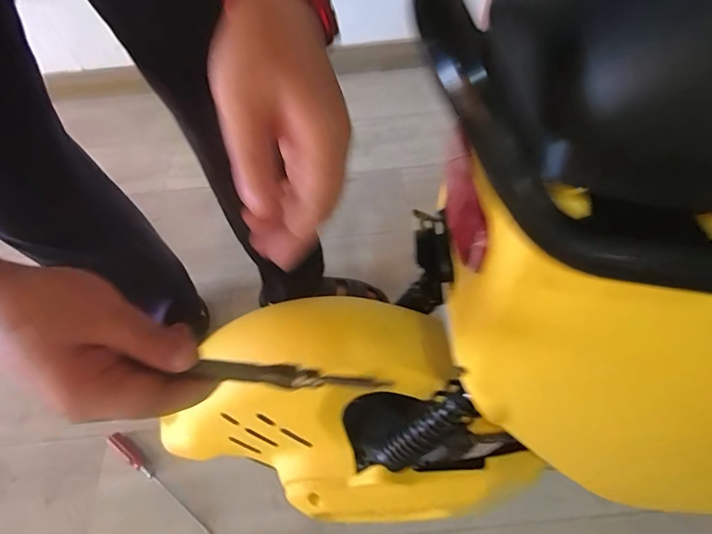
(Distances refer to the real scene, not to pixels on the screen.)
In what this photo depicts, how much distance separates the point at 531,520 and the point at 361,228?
650 millimetres

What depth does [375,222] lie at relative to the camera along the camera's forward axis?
1.007 metres

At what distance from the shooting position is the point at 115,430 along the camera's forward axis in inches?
30.59

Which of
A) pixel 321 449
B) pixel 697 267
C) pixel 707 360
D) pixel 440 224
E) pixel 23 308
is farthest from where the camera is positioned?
pixel 321 449

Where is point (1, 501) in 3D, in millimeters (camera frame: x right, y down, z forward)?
(-628, 415, 768)

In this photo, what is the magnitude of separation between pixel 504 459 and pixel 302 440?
0.222m

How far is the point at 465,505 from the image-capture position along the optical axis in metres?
0.481

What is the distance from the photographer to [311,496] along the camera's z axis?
48.2 cm

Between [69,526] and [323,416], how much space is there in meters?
0.589

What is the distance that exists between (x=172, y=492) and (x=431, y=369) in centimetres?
55.4

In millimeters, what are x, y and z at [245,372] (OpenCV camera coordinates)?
(-62, 59, 242)

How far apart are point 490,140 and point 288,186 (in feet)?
0.328

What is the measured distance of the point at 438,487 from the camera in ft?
1.502

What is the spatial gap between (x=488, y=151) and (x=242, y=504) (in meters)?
0.730

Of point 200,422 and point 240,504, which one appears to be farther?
point 240,504

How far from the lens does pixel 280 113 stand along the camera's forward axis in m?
0.210

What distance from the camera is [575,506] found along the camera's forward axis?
658 millimetres

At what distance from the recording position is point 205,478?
0.730 m

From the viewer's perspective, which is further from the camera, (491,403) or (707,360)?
(491,403)

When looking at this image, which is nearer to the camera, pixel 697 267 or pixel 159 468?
pixel 697 267

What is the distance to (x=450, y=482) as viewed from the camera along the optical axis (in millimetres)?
458

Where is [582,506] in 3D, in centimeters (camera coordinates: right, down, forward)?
(35.1, 37.0, 65.4)

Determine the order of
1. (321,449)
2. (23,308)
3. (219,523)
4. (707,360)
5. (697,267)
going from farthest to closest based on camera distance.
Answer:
(219,523), (321,449), (707,360), (23,308), (697,267)
